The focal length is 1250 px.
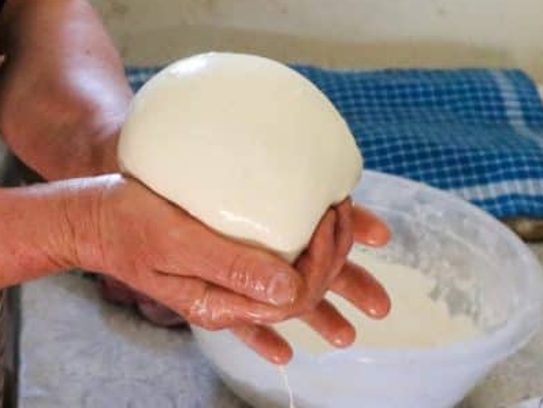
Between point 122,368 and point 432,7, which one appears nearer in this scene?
point 122,368

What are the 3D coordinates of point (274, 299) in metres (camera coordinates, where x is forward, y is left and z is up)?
(0.79, 0.00, -0.06)

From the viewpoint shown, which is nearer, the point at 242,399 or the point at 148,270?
the point at 148,270

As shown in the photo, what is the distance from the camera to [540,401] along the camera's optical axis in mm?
1072

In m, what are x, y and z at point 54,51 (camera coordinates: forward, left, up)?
(1.06, 0.19, 0.13)

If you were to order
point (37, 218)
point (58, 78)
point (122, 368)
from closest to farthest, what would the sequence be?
point (37, 218), point (58, 78), point (122, 368)

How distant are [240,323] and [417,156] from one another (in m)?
0.81

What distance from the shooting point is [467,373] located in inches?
43.3

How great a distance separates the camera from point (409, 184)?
1.36 meters

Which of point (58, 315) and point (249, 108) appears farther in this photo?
point (58, 315)

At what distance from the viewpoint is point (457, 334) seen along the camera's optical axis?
1257mm

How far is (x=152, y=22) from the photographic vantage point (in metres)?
1.97

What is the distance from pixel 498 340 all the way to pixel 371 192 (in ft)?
1.03

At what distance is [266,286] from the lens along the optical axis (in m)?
0.79

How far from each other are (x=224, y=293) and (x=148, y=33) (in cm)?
122

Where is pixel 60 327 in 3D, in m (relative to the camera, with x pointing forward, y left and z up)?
(1.29, 0.22, -0.13)

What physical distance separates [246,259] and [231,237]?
4 centimetres

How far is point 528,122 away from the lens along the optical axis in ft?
5.82

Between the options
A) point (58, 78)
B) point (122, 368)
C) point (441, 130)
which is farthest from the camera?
point (441, 130)

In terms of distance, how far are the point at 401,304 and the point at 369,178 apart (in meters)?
0.15

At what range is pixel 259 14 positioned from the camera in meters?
1.97

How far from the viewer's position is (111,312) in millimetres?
1323

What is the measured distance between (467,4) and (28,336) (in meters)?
1.01
